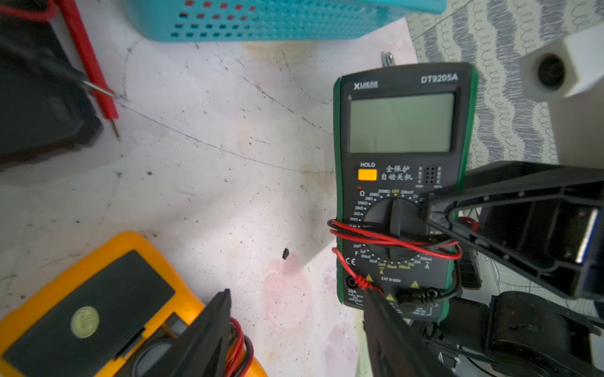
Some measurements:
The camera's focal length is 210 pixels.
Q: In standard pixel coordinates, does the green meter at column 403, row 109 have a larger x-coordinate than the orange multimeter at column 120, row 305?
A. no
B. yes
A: B. yes
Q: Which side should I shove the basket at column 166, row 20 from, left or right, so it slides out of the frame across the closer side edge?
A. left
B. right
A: B. right
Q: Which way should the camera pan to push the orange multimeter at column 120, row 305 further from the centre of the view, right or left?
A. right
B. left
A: A. right
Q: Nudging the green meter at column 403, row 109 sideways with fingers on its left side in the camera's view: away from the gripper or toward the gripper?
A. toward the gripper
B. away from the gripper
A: B. away from the gripper
